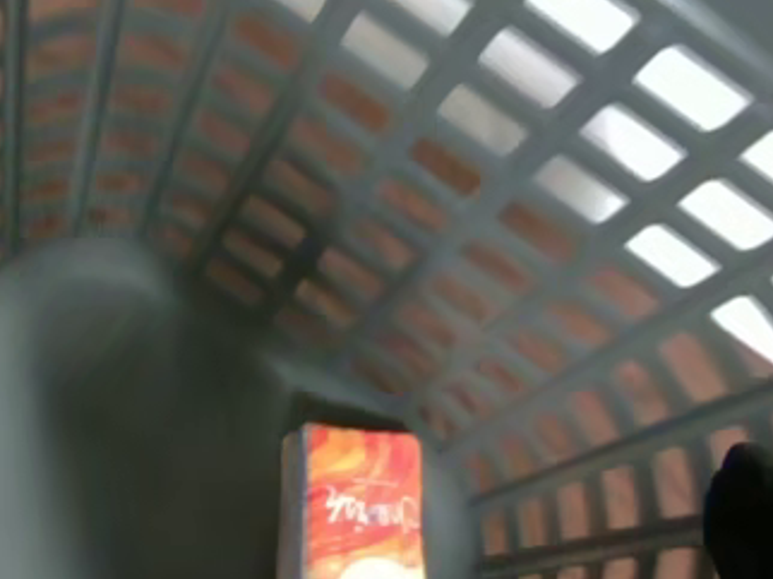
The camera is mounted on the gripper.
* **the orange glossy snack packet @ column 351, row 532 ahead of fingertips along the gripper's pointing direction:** 13.2 centimetres
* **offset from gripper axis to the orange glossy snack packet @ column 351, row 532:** 0.8 centimetres right, 15.7 centimetres down
